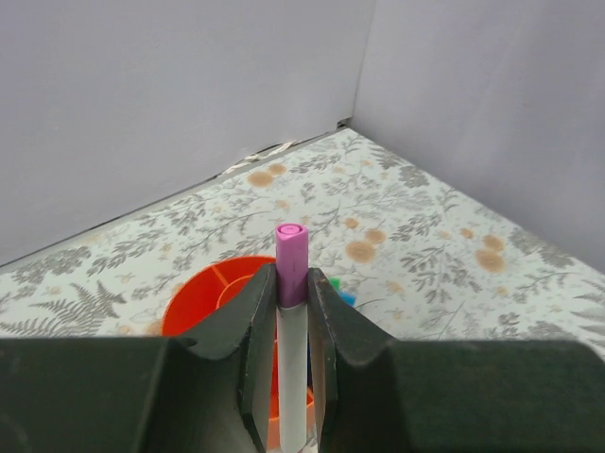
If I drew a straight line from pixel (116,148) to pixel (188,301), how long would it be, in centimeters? 26.3
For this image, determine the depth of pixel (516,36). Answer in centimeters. 51.2
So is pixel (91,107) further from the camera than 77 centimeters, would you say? no
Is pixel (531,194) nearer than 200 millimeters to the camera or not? no
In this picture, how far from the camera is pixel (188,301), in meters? 0.326
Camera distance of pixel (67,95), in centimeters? 40.2
